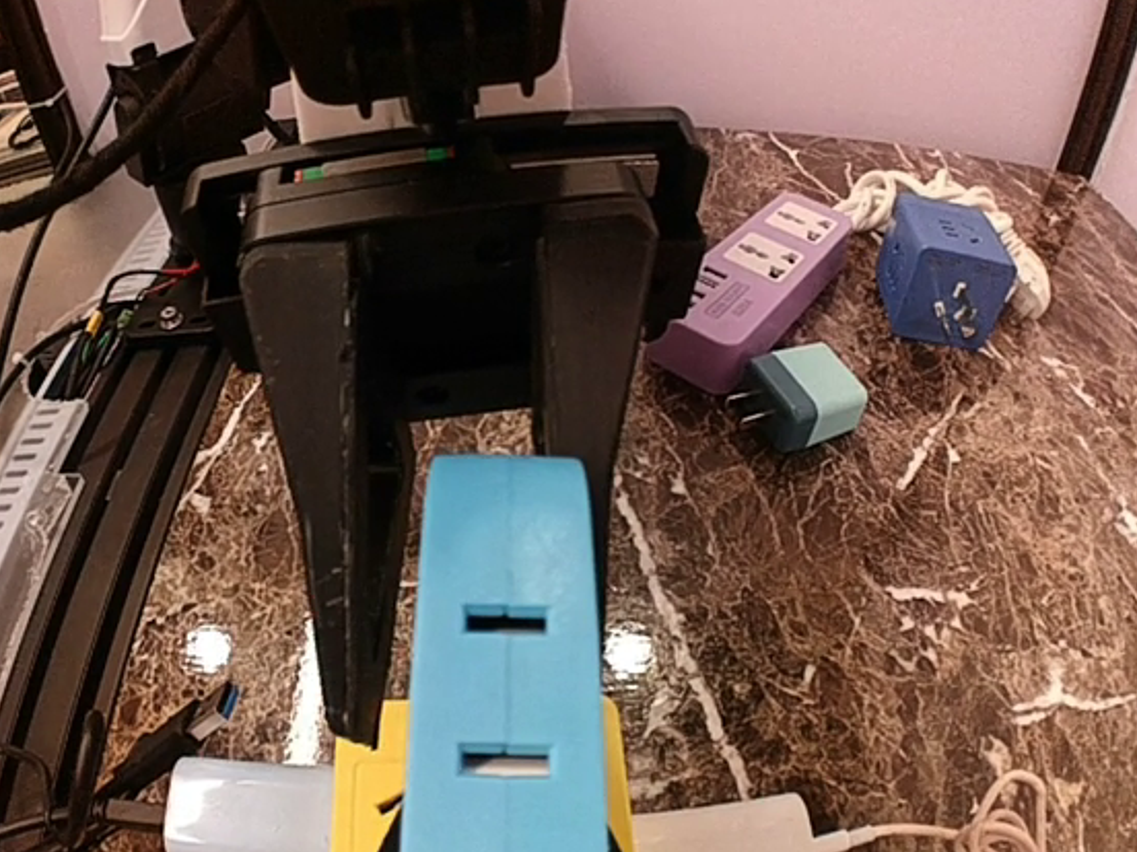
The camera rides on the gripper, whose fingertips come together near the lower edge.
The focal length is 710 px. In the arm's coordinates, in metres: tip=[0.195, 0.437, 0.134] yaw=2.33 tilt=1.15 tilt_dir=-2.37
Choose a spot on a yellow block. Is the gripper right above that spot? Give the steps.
Yellow block: at (367, 774)
Where the gripper would land: (500, 827)
Gap right in the image ≈ -0.028 m
Gap up in the image ≈ 0.017 m
Image right, in the arm's axes = (cos(yaw), sin(yaw)) = (cos(2.33), sin(2.33)) = (-0.688, 0.725)
Image up, in the arm's axes = (-sin(yaw), cos(yaw)) = (-0.725, -0.688)
Move = gap right * image right + gap up * image up = -0.028 * (-0.688, 0.725) + 0.017 * (-0.725, -0.688) = (0.007, -0.032) m
Goal = tip + move = (0.195, 0.437) + (0.007, -0.032) = (0.202, 0.405) m
Length of the move = sqrt(0.007^2 + (-0.032)^2) = 0.033 m
Lined up (within 0.02 m)? 0.033 >= 0.02, so no
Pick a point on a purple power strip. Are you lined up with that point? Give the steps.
Purple power strip: at (771, 270)
Where the gripper would land: (500, 827)
Gap right in the image ≈ 0.134 m
Gap up in the image ≈ 0.266 m
Image right, in the arm's axes = (cos(yaw), sin(yaw)) = (cos(2.33), sin(2.33)) = (-0.688, 0.725)
Image up, in the arm's axes = (-sin(yaw), cos(yaw)) = (-0.725, -0.688)
Move = gap right * image right + gap up * image up = 0.134 * (-0.688, 0.725) + 0.266 * (-0.725, -0.688) = (-0.285, -0.086) m
Goal = tip + move = (0.195, 0.437) + (-0.285, -0.086) = (-0.090, 0.351) m
Length of the move = sqrt((-0.285)^2 + (-0.086)^2) = 0.298 m
Lined up (within 0.02 m)? 0.298 >= 0.02, so no
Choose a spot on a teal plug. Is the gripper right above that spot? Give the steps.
Teal plug: at (802, 396)
Where the gripper would land: (500, 827)
Gap right in the image ≈ 0.124 m
Gap up in the image ≈ 0.182 m
Image right, in the arm's axes = (cos(yaw), sin(yaw)) = (cos(2.33), sin(2.33)) = (-0.688, 0.725)
Image up, in the arm's axes = (-sin(yaw), cos(yaw)) = (-0.725, -0.688)
Move = gap right * image right + gap up * image up = 0.124 * (-0.688, 0.725) + 0.182 * (-0.725, -0.688) = (-0.217, -0.035) m
Goal = tip + move = (0.195, 0.437) + (-0.217, -0.035) = (-0.022, 0.402) m
Length of the move = sqrt((-0.217)^2 + (-0.035)^2) = 0.220 m
Lined up (within 0.02 m)? 0.220 >= 0.02, so no
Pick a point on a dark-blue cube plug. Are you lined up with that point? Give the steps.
Dark-blue cube plug: at (944, 262)
Where the gripper would land: (500, 827)
Gap right in the image ≈ 0.221 m
Gap up in the image ≈ 0.248 m
Image right, in the arm's axes = (cos(yaw), sin(yaw)) = (cos(2.33), sin(2.33)) = (-0.688, 0.725)
Image up, in the arm's axes = (-sin(yaw), cos(yaw)) = (-0.725, -0.688)
Move = gap right * image right + gap up * image up = 0.221 * (-0.688, 0.725) + 0.248 * (-0.725, -0.688) = (-0.332, -0.010) m
Goal = tip + move = (0.195, 0.437) + (-0.332, -0.010) = (-0.137, 0.427) m
Length of the move = sqrt((-0.332)^2 + (-0.010)^2) = 0.332 m
Lined up (within 0.02 m)? 0.332 >= 0.02, so no
